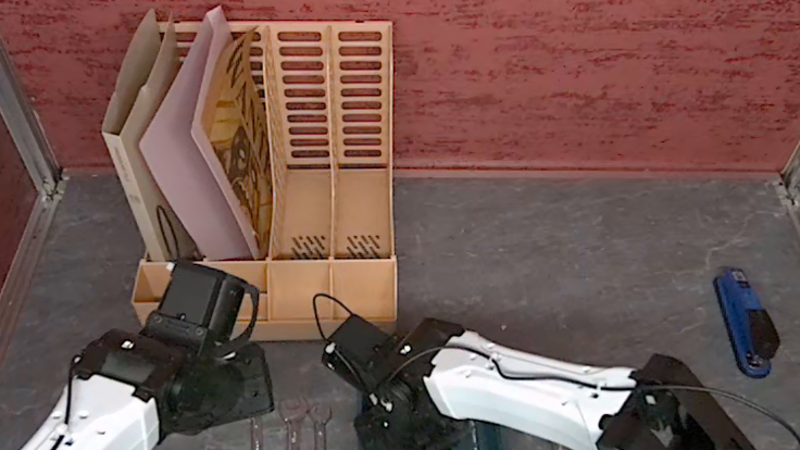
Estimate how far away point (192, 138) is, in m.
0.855
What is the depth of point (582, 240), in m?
1.150
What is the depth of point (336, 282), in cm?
101.2
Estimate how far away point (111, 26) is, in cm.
106.3
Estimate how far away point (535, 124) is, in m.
1.202
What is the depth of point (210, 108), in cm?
91.4
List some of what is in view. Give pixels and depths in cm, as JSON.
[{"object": "pink file folder", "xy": [185, 169], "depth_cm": 93.4}]
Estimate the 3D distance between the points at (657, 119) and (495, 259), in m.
0.332
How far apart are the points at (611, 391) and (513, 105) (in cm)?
67.9
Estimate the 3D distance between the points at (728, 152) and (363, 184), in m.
0.576
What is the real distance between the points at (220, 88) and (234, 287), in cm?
36.1
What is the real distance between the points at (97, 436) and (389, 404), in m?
0.261
